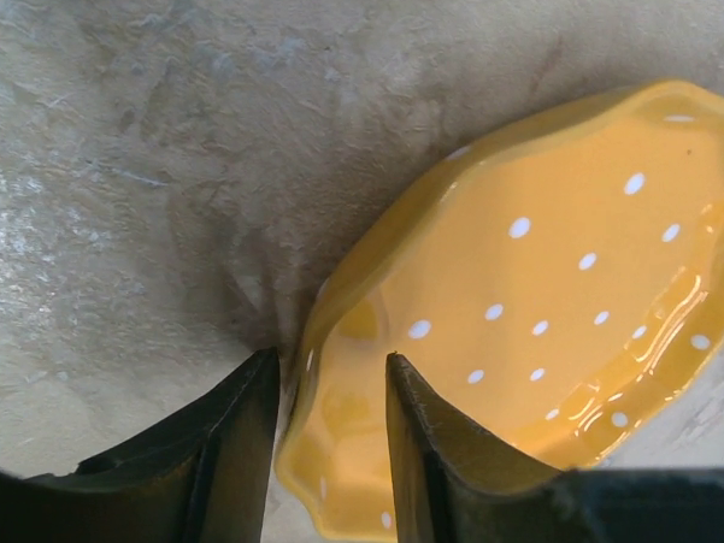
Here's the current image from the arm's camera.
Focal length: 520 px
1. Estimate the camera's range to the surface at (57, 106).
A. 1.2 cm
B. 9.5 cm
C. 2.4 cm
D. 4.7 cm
B
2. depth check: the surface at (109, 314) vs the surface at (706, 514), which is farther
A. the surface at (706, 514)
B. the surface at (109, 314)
B
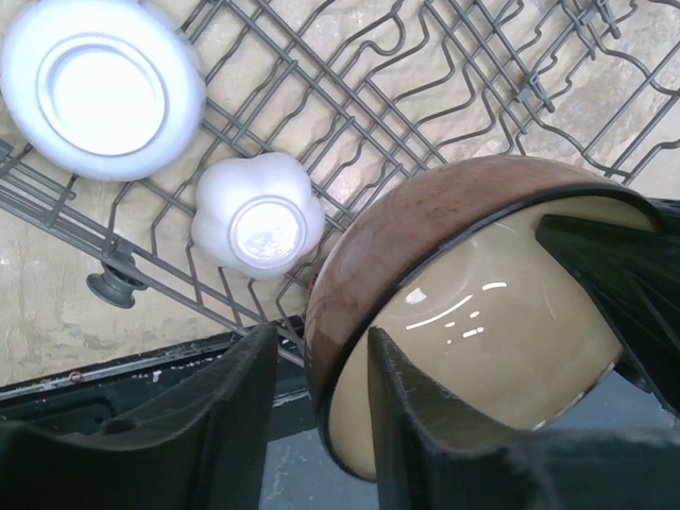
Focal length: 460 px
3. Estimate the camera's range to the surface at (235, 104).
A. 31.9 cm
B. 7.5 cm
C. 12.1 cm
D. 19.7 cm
A
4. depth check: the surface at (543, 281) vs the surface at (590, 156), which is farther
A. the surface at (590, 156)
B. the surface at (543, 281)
A
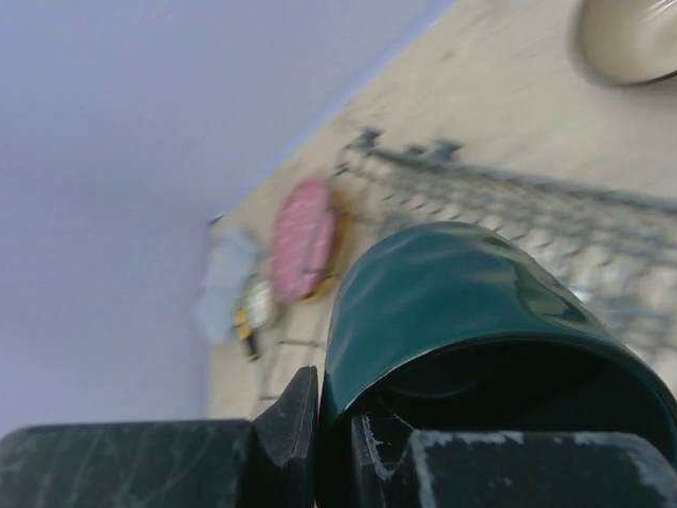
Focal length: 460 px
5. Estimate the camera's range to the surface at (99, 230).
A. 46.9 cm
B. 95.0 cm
B
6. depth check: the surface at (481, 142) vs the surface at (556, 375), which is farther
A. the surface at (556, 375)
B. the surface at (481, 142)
B
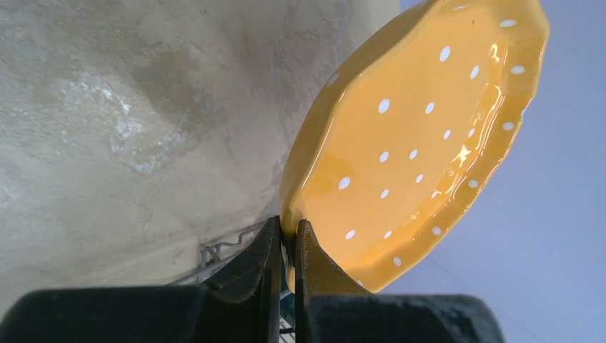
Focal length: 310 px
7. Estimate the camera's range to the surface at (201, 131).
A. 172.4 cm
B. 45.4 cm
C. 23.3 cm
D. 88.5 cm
C
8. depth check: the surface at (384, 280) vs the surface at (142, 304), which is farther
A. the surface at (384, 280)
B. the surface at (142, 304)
A
